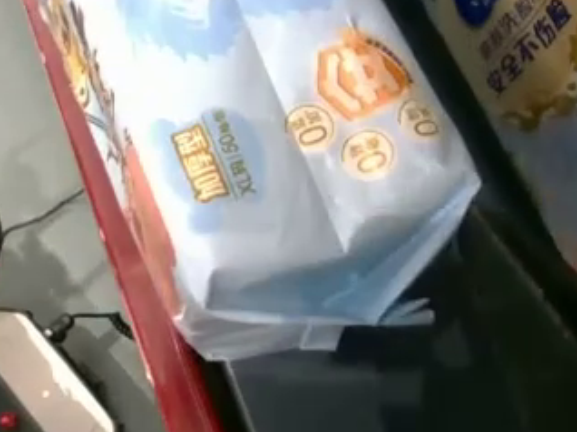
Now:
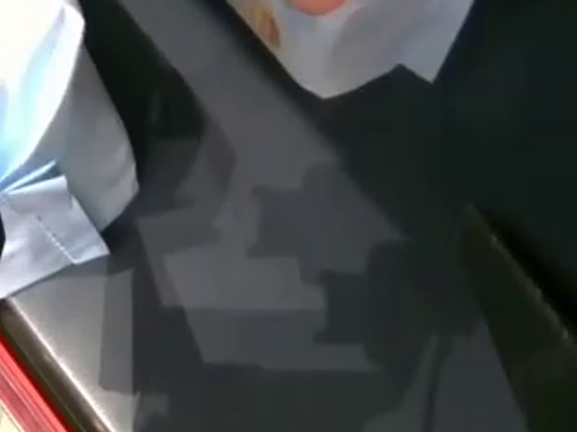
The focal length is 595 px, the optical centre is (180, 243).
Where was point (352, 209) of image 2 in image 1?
out of view
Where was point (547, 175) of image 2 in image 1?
out of view
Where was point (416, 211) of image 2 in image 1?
out of view
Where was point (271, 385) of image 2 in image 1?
out of view
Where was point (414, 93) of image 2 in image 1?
out of view
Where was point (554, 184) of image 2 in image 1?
out of view
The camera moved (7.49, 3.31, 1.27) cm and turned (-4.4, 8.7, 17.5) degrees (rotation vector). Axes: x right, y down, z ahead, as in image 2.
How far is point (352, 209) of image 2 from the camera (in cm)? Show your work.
Same point in image 1: out of view, so can't triangulate
Depth by eye ≈ 21.0 cm
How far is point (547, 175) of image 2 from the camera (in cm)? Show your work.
Same point in image 1: out of view, so can't triangulate
Depth by eye ≈ 21.1 cm
